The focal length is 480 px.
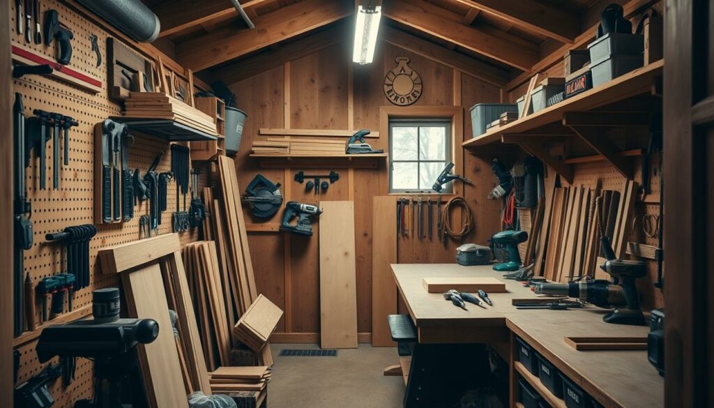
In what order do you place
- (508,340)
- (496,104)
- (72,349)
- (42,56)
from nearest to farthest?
(72,349)
(42,56)
(508,340)
(496,104)

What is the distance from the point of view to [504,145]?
15.8ft

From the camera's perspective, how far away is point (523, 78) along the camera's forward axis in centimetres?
447

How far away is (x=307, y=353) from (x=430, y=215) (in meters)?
1.86

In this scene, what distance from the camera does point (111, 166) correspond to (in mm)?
2625

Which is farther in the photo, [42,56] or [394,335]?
[394,335]

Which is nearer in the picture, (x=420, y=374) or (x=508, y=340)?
(x=508, y=340)

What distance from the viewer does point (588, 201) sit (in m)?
3.20

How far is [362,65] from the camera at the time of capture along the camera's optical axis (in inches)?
195

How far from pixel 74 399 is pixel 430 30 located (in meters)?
3.84

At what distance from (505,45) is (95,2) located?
332 centimetres

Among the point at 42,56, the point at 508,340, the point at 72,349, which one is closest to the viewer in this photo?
the point at 72,349

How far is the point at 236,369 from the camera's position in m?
3.56

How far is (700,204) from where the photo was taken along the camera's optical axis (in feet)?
2.93

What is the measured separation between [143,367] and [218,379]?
113cm

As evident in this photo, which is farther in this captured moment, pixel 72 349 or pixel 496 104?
pixel 496 104

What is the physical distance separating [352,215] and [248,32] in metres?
2.01

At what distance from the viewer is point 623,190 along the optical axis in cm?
286

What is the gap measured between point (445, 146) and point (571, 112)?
2.45 m

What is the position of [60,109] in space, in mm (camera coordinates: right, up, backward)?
(-1394, 442, -2250)

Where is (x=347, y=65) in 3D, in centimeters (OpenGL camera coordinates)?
(-10, 144, -496)

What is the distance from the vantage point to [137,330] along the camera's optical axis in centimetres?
177

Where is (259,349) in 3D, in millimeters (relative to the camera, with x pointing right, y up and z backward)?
(-769, -1147, -3787)
